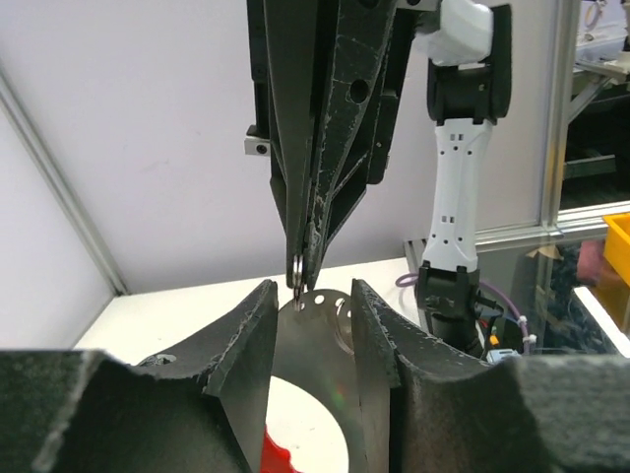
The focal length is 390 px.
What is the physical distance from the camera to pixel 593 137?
2.070 meters

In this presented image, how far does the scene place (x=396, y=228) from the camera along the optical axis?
848 mm

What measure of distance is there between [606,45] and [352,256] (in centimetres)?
180.8

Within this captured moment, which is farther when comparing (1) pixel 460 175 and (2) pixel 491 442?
(1) pixel 460 175

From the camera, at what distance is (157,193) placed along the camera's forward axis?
83.4cm

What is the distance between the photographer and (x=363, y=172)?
203 mm

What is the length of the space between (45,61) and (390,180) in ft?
2.269

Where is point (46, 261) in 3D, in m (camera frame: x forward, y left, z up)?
(0.804, 0.566, -0.045)

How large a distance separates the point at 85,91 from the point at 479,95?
0.703 m

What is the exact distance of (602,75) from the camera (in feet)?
5.716

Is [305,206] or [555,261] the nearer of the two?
[305,206]

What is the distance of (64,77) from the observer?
0.721 metres

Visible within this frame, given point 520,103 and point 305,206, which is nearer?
point 305,206

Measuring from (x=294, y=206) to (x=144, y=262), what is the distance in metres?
0.892

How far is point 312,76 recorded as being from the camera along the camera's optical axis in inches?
6.01

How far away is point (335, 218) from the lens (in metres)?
0.190

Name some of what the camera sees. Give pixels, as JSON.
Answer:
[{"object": "silvery disc", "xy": [340, 320]}]

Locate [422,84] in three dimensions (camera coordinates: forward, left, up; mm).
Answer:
(688, -192, 280)
